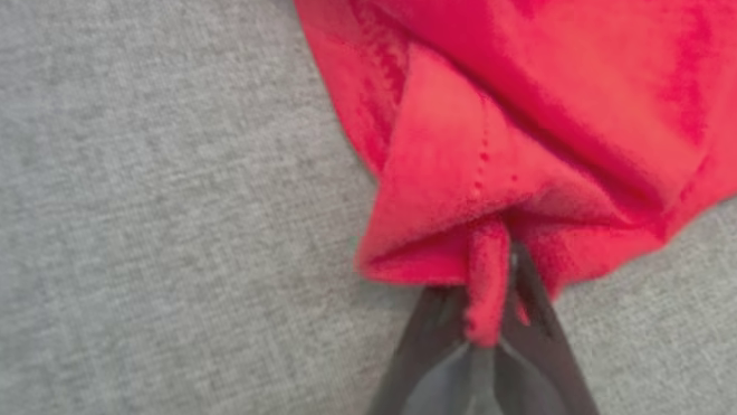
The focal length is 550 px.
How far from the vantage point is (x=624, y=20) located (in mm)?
106

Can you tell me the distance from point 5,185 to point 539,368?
8.6 centimetres

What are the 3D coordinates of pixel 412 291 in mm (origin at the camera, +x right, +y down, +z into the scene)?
(8, 14, 94)

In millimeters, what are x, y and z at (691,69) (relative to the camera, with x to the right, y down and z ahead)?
(64, -28, 100)

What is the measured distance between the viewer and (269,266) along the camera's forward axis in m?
0.09

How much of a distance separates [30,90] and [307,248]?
0.173 ft

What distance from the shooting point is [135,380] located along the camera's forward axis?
3.36 inches

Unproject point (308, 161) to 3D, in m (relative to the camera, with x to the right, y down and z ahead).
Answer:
(-0.010, -0.008, 0.100)

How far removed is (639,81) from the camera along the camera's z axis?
10.1 centimetres

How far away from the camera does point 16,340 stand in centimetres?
8.6

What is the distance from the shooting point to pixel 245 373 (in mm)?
87

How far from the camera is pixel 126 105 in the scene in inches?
3.96

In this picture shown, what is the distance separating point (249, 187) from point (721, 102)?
0.09 meters

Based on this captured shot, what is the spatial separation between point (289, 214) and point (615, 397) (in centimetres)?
6.6

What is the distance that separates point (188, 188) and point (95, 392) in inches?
1.31

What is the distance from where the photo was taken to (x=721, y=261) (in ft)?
0.33

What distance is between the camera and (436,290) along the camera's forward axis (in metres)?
0.09

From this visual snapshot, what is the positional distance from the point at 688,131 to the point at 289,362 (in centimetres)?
8.4
